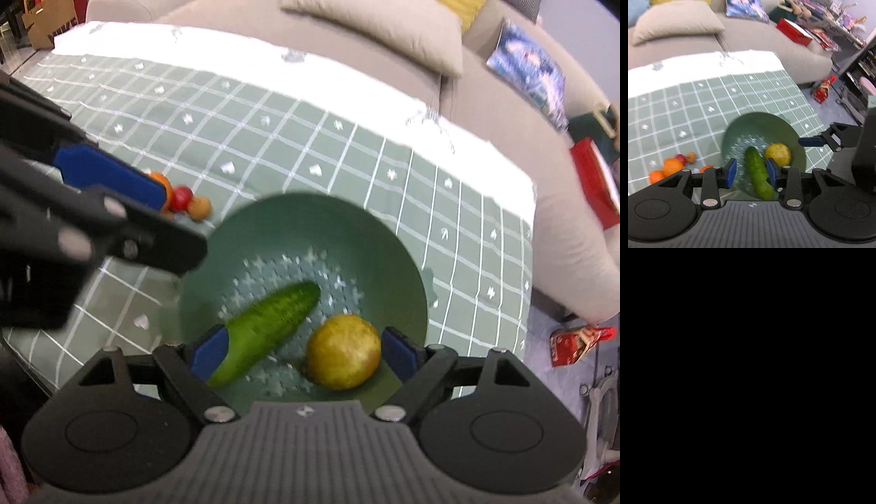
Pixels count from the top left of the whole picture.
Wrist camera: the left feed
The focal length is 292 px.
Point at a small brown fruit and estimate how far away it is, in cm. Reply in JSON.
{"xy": [200, 208], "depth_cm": 28.6}
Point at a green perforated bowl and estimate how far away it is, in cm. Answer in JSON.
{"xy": [392, 248], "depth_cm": 25.0}
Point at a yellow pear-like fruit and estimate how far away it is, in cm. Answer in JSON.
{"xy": [343, 351], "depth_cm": 22.3}
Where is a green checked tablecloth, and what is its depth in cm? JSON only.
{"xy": [271, 135], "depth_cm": 35.7}
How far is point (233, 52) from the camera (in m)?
0.422
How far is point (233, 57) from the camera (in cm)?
41.4
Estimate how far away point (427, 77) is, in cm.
52.1
